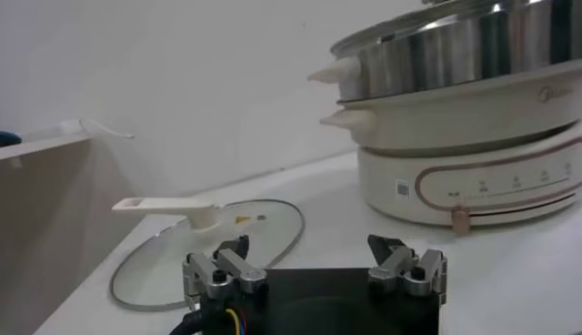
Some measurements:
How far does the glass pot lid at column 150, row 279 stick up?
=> 2.6 centimetres.
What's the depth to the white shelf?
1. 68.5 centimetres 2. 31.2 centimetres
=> 1.
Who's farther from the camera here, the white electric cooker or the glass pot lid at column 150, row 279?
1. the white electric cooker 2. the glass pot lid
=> 2.
